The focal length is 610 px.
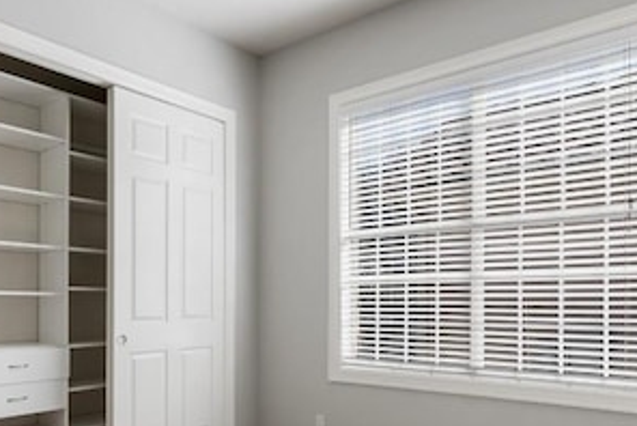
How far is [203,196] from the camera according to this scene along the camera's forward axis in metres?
4.31

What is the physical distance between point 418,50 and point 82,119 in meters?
2.40

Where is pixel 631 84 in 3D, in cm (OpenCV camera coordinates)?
(154, -60, 324)

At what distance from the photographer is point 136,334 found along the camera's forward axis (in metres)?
3.72

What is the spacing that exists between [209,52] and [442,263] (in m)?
2.25

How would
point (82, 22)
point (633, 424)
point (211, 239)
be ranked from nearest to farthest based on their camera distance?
point (633, 424), point (82, 22), point (211, 239)

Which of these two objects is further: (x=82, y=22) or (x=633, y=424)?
(x=82, y=22)

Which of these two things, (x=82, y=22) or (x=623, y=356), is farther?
(x=82, y=22)

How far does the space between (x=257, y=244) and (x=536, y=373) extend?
89.3 inches

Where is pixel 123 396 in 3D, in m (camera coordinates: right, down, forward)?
(-1.21, 1.15, 3.58)

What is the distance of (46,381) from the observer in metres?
3.49

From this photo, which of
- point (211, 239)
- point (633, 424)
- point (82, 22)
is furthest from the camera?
point (211, 239)

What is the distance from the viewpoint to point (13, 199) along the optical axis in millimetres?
3926

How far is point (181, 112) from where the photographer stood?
13.9ft

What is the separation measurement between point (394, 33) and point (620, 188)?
1.76 metres

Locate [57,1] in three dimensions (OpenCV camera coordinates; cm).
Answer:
(-147, -116, 352)

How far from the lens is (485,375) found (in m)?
3.50

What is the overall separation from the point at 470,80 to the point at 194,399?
8.84ft

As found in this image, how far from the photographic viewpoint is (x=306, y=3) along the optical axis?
415 cm

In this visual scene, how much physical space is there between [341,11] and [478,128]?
4.15 ft

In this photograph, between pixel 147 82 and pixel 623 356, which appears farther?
pixel 147 82

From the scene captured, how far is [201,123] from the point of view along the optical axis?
172 inches

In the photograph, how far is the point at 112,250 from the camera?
12.0 feet
